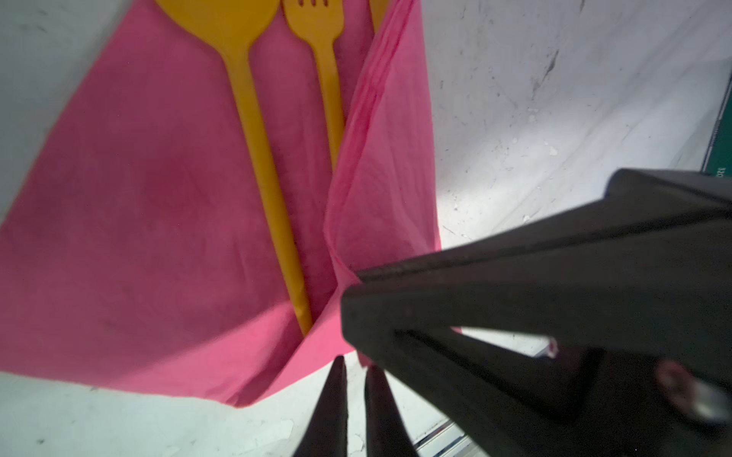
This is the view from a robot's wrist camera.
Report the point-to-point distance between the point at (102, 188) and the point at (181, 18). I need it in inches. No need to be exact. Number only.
2
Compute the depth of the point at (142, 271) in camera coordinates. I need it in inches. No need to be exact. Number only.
4
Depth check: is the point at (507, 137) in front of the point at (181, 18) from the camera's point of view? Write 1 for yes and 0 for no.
0
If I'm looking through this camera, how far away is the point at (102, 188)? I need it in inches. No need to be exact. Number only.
3
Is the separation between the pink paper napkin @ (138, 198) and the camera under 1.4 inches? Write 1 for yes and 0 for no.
0
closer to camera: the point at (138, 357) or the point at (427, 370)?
point at (427, 370)
